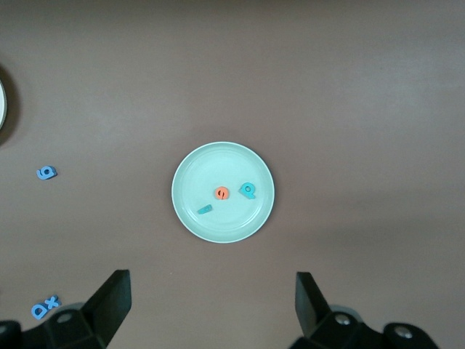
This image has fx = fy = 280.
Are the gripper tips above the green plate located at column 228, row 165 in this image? No.
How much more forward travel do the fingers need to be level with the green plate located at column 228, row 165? Around 400 mm to go.
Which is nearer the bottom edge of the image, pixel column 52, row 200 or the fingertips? The fingertips are nearer the bottom of the image than pixel column 52, row 200.
